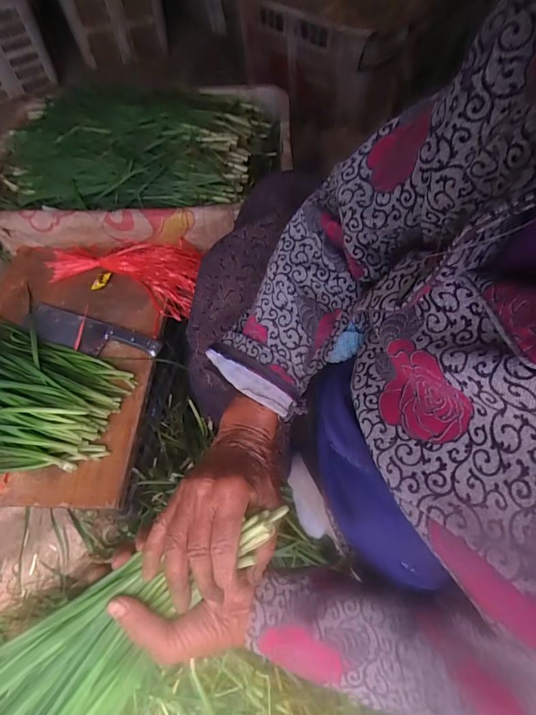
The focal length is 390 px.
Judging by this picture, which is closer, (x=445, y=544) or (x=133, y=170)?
(x=445, y=544)

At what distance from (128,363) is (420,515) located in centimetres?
57.3

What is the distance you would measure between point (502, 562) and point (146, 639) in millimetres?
262

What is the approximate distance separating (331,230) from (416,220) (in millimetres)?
82

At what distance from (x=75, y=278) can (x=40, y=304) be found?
0.292 feet

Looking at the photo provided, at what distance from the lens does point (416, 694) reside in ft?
0.95

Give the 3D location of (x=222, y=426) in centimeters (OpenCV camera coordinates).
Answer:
(-4.4, 6.7, 37.9)

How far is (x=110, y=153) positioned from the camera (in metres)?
0.82

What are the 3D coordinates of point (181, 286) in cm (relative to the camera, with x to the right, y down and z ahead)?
(-17.3, -14.2, 77.3)

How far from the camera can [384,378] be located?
11.78 inches

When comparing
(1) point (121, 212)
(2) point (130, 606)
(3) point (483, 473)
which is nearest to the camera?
(3) point (483, 473)

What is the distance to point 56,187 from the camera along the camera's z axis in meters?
0.83

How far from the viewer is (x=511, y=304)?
18.0 centimetres

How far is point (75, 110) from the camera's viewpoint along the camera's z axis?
87.5 cm

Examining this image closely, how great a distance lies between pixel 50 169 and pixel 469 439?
3.102 feet

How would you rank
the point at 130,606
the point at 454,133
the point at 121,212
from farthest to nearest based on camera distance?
the point at 121,212 → the point at 130,606 → the point at 454,133

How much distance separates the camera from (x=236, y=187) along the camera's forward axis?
2.706 feet

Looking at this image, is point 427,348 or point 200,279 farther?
point 200,279

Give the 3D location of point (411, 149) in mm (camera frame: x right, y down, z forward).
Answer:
(114, -165, 309)

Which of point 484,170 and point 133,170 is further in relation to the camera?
point 133,170

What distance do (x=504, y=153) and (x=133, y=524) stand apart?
823mm

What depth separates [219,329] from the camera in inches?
20.29

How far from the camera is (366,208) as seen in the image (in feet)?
1.04
